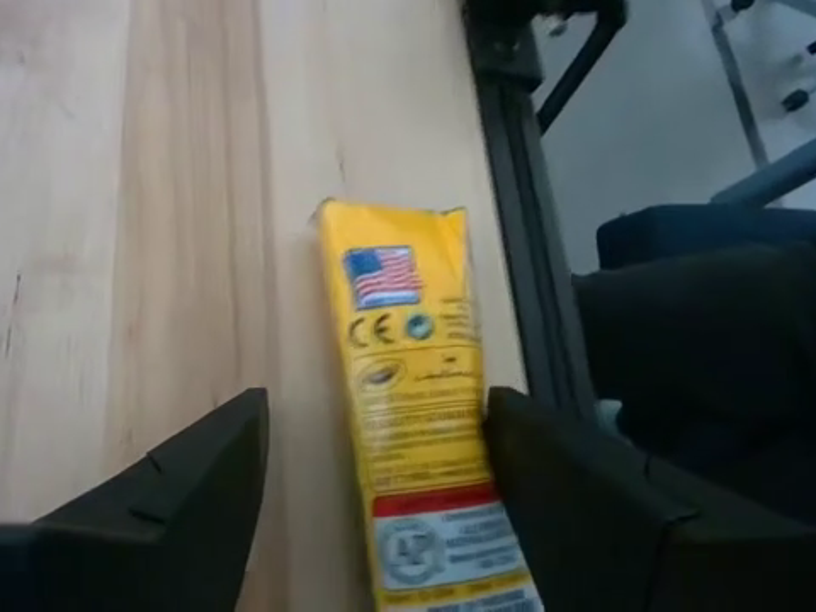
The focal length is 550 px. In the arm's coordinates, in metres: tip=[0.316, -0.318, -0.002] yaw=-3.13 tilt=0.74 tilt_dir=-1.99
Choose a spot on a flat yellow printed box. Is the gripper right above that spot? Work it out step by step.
Flat yellow printed box: at (415, 424)
Spot straight below the gripper: (381, 407)
Gap right in the picture ≈ 0.002 m
Gap up in the picture ≈ -0.004 m
Picture right, in the arm's axes = (cos(yaw), sin(yaw)) = (cos(-3.13), sin(-3.13)) = (-1.000, -0.012)
Picture up, in the arm's axes = (-sin(yaw), cos(yaw)) = (0.012, -1.000)
Move = gap right × picture right + gap up × picture up = 0.002 × (-1.000, -0.012) + (-0.004) × (0.012, -1.000) = (-0.002, 0.004) m
Goal = tip + move = (0.316, -0.318) + (-0.002, 0.004) = (0.314, -0.314) m
Length of the move = √((-0.002)² + 0.004²) = 0.004 m
Lined up (within 0.02 m)? 0.004 < 0.02, so yes
